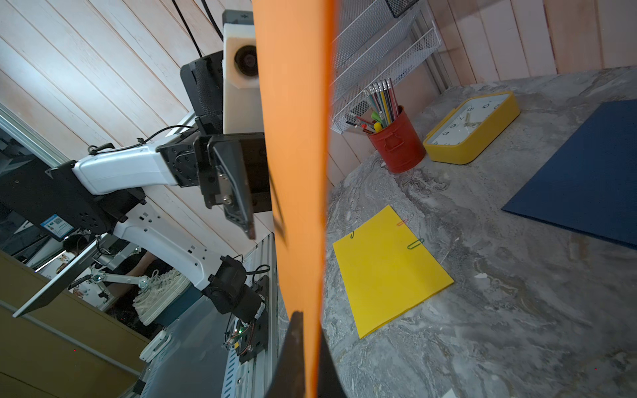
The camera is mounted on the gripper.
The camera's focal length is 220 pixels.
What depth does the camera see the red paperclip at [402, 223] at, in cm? 42 centimeters, roughly.
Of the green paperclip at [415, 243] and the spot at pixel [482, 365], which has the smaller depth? Pretty sure it's the spot at pixel [482, 365].
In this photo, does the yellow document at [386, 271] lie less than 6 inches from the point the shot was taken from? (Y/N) N.
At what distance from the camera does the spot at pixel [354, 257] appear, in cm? The spot at pixel [354, 257] sits about 44 centimeters away.
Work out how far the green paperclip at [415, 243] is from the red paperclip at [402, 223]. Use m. Close to 0.06 meters.
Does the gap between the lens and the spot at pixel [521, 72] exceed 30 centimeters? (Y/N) Y.
